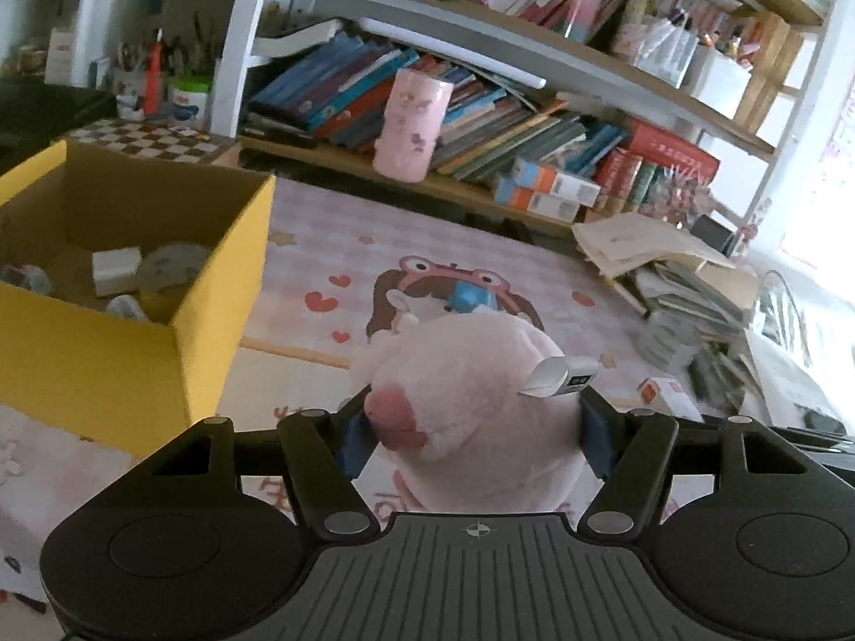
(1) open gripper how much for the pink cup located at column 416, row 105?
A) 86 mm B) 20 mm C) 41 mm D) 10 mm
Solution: A)
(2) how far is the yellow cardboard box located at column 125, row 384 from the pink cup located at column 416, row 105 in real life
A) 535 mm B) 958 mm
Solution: A)
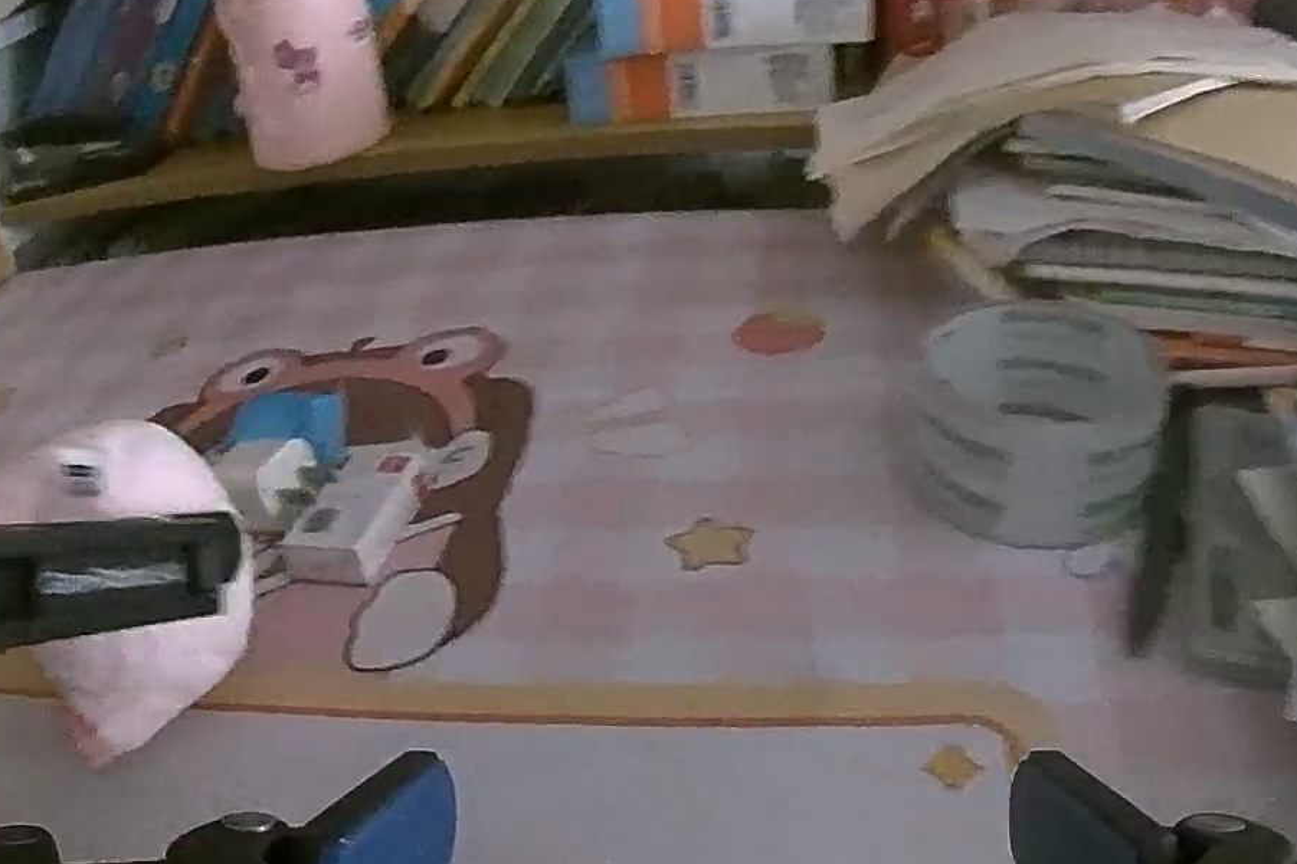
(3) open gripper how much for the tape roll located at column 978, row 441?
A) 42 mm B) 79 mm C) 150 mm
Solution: B)
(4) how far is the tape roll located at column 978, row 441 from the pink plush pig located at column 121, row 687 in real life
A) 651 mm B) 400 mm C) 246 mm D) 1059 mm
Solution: C)
